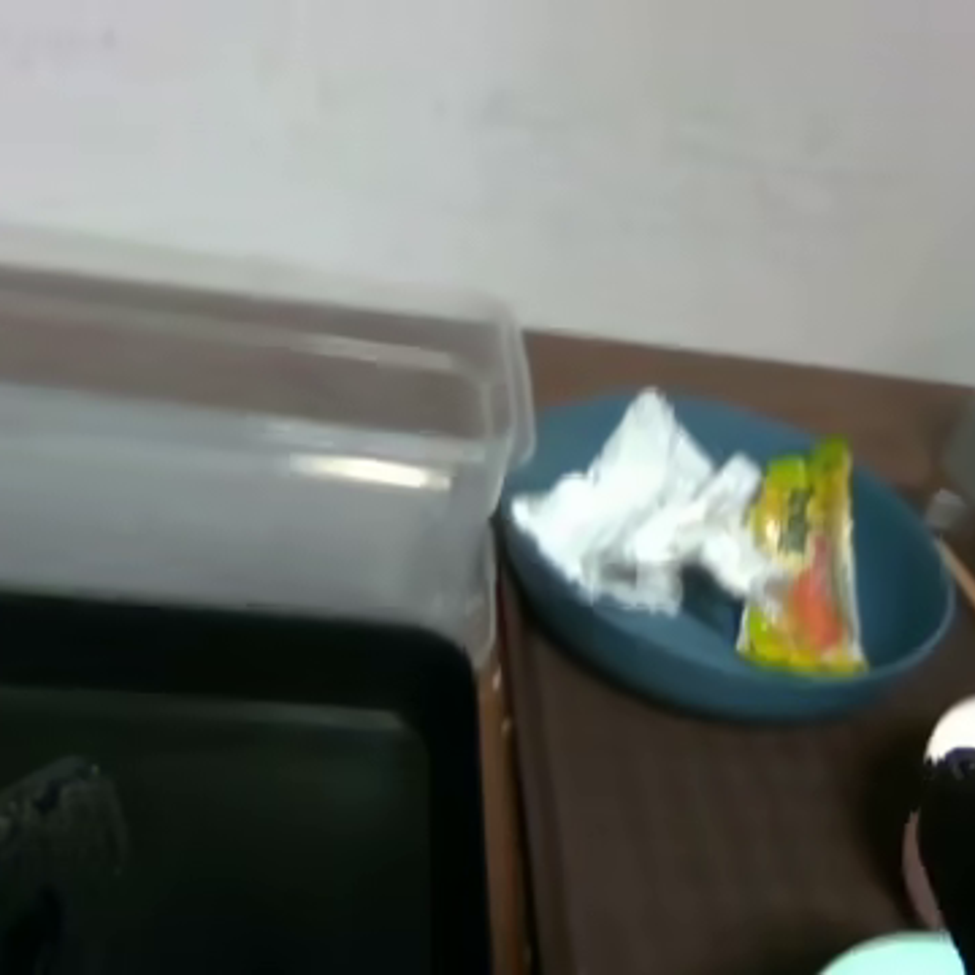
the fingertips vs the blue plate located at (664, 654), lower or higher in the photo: lower
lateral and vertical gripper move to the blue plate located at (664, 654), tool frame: right by 5.7 cm / down by 12.6 cm
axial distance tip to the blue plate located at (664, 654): 19.6 cm
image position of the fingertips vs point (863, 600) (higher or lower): lower
